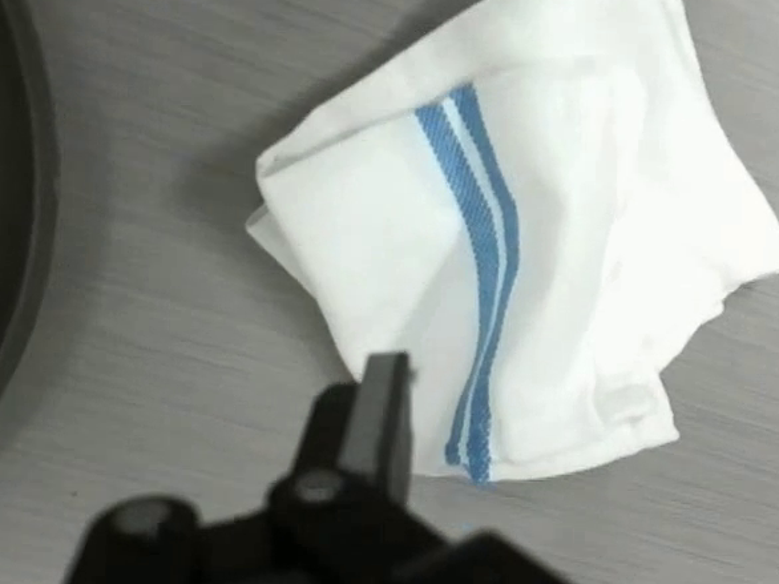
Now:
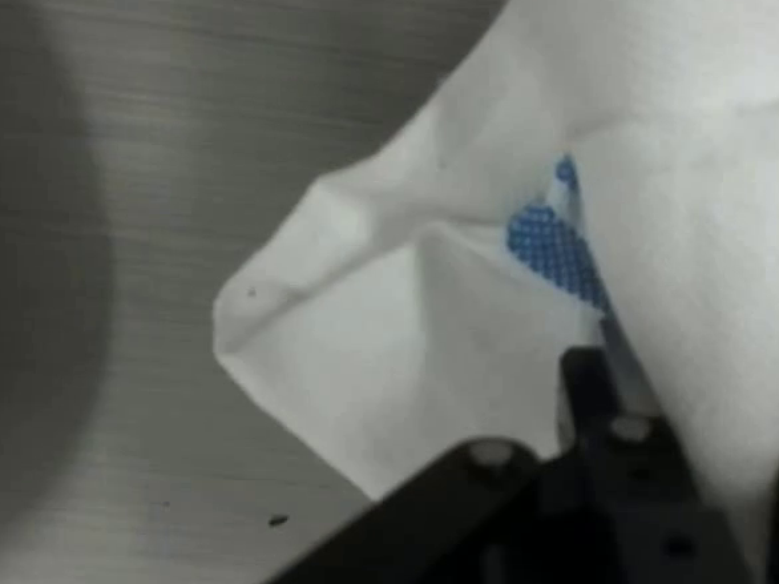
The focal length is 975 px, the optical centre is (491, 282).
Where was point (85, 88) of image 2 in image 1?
[117, 191]
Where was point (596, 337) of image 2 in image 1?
moved
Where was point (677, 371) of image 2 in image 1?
moved
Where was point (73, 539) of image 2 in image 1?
out of view
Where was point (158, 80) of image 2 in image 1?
[170, 196]
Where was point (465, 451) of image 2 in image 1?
on the gripper
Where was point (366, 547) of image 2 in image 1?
on the gripper
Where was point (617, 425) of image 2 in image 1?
on the gripper
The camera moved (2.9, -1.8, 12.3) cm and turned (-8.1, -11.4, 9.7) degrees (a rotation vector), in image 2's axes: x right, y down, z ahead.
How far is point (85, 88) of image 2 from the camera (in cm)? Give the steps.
In image 1: (117, 191)
Lens distortion: small
With the camera's turn undone = (117, 191) rotated by (8.1, 11.4, -9.7) degrees = (300, 105)
Shift in x = 300 - 85 = 215 px
Pixels from centre = 300 - 491 = -191 px
Depth = (focal length * move right - pixels from centre * move ahead) / shift = (975 * 2.9 - (-191) * 12.3) / 215 = (2827.5 - (-2349.3)) / 215 = 5176.8 / 215 = 24.1 cm
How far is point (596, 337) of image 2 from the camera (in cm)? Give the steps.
In image 1: it moved, so can't triangulate
Estimated depth ~ 16.5 cm
